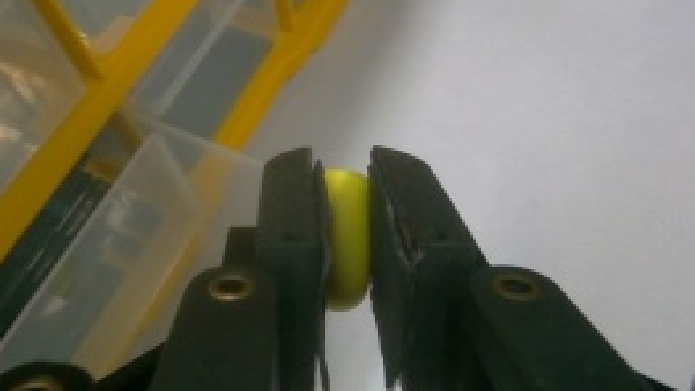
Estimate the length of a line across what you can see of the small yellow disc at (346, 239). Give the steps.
True size ≈ 2.2 cm
Edges: (346, 170), (346, 310)
Apparent size = 310 - 170 = 140 px
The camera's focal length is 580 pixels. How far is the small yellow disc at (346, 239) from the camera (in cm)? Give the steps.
Depth = focal length · true size / apparent size = 580 · 2.2 / 140 = 9.1 cm
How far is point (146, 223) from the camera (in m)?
0.244
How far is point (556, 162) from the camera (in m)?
0.296
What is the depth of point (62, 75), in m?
0.194
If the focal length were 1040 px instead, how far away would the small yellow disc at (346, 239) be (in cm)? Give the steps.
Depth = focal length · true size / apparent size = 1040 · 2.2 / 140 = 16.3 cm
